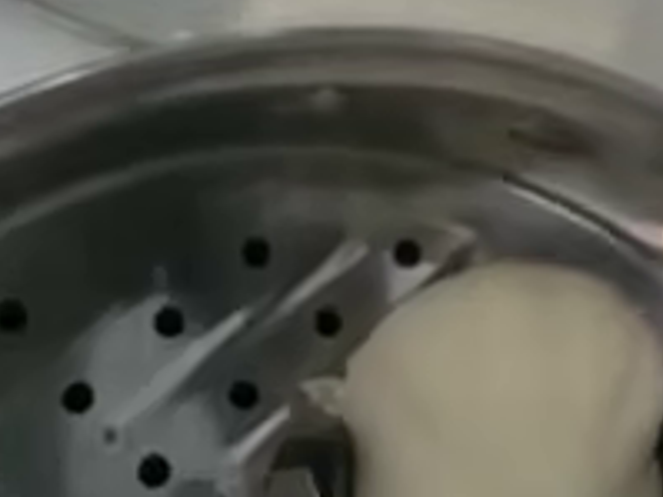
### Work out how far point <474, 25> is from point <388, 275>. Answer in inches. Reply in plain English.
From point <474, 25> to point <388, 275> it is 2.7 inches.

### What's the 3D distance point <411, 101> to point <444, 478>, in inches? Reply in plain English.
Point <411, 101> and point <444, 478> sit about 2.9 inches from each other.

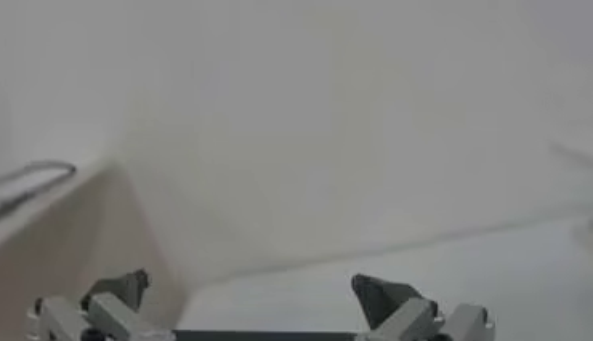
### Work out how far point <90, 109> is from point <327, 173>. Answer in inches. Reply in plain English.
From point <90, 109> to point <327, 173> it is 12.4 inches.

### What's the 3D distance point <52, 173> to point <250, 154>, in inches? Reply in plain English.
Point <52, 173> and point <250, 154> sit about 9.4 inches from each other.

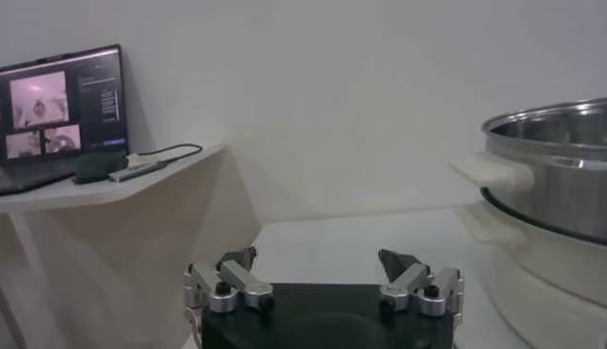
### Work out how far point <259, 191> is from point <59, 281>. Answer in inches. Reply in plain English.
From point <259, 191> to point <59, 281> it is 27.7 inches.

### What's the 3D distance point <489, 213> to point <521, 120>, in inches? Reply in plain English.
Point <489, 213> and point <521, 120> sit about 6.0 inches from each other.

